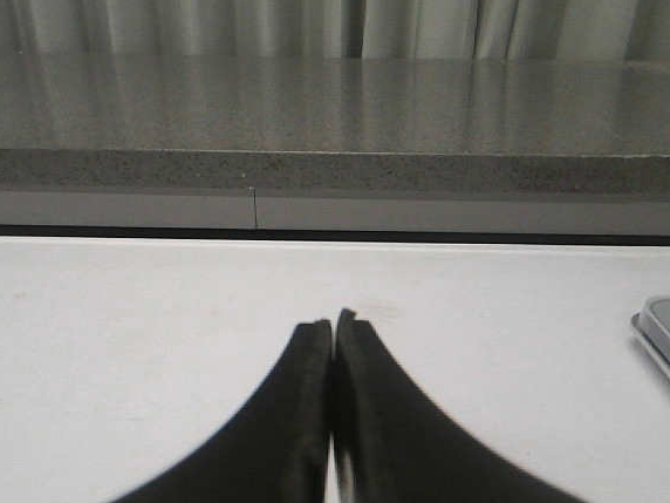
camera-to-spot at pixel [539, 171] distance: 54.7 cm
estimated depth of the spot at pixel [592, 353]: 42.9 cm
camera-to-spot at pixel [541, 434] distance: 35.7 cm
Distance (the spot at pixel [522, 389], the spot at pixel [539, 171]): 23.8 cm
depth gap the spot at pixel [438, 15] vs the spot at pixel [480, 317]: 59.8 cm
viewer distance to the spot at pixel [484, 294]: 50.2 cm
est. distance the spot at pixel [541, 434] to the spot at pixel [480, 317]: 12.8 cm
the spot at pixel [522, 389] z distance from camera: 39.3 cm
